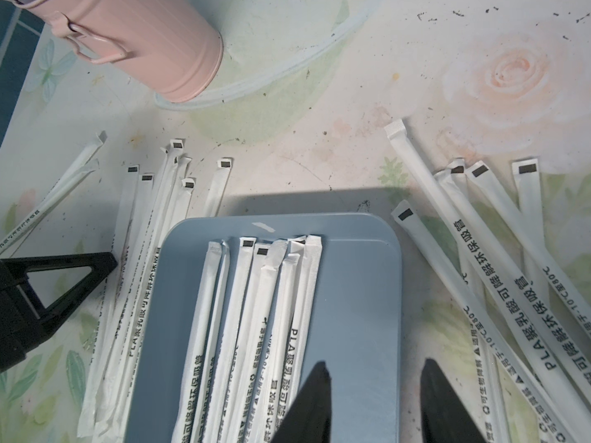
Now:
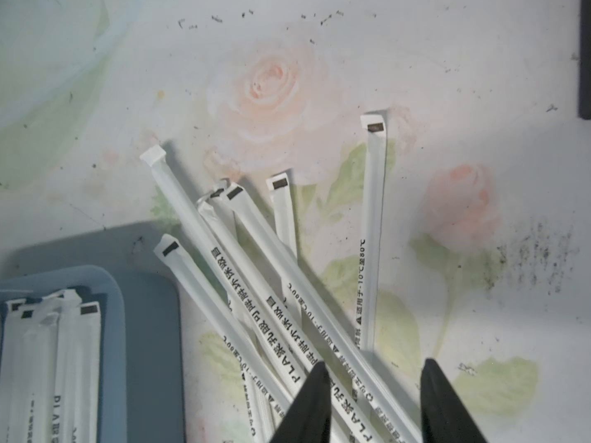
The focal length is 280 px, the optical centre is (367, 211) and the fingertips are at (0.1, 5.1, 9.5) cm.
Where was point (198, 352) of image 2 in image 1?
[419, 318]
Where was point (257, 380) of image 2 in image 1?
[503, 358]
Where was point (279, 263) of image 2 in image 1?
[533, 245]
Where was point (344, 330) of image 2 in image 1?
out of view
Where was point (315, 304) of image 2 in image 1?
[575, 294]
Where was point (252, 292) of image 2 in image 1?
[501, 269]
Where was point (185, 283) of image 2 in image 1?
[426, 249]
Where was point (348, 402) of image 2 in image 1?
out of view
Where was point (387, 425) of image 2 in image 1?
out of view
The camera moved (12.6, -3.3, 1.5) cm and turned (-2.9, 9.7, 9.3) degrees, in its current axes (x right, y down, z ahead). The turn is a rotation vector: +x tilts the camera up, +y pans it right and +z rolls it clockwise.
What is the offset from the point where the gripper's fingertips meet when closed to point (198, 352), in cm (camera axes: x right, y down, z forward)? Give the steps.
In image 1: (419, 318)
Lens distortion: small
Without the rotation = (419, 318) rotated by (2.9, -9.7, -9.3) degrees = (386, 294)
Parallax in x = 386 - 198 = 188 px
Pixels from centre = 386 - 367 = 19 px
Depth = (focal length * move right - pixels from centre * move ahead) / parallax = (280 * 12.6 - 19 * 1.5) / 188 = (3528 - 28.5) / 188 = 3499.5 / 188 = 18.6 cm
Right of the camera ~ -11.3 cm
Down from the camera ~ 8.7 cm
From the fingertips = (right, down, depth) - fingertips = (-11.3, 8.7, 18.6) - (0.1, 5.1, 9.5) = (-11.4, 3.6, 9.1) cm
Would the fingertips close on that exact spot? no
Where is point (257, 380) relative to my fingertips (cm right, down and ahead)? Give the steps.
In image 1: (503, 358)
Lens distortion: small
Without the rotation = (503, 358) rotated by (2.9, -9.7, -9.3) degrees = (465, 313)
Parallax in x = 465 - 257 = 208 px
Pixels from centre = 465 - 367 = 98 px
Depth = (focal length * move right - pixels from centre * move ahead) / parallax = (280 * 12.6 - 98 * 1.5) / 208 = (3528 - 147) / 208 = 3381 / 208 = 16.3 cm
Right of the camera ~ -6.4 cm
Down from the camera ~ 9.2 cm
From the fingertips = (right, down, depth) - fingertips = (-6.4, 9.2, 16.3) - (0.1, 5.1, 9.5) = (-6.5, 4.1, 6.8) cm
Would the fingertips close on that exact spot? no
